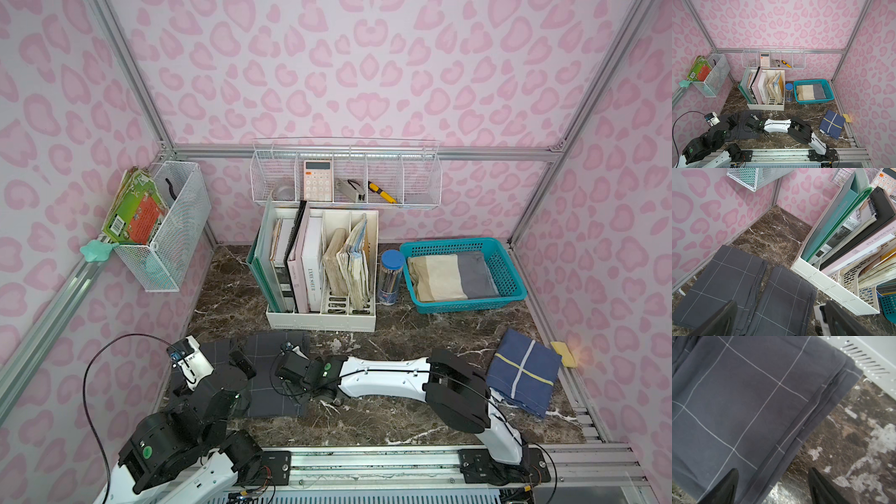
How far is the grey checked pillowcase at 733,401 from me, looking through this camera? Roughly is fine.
about 13 centimetres

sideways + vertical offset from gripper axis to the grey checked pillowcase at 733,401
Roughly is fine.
left 5 centimetres, up 5 centimetres

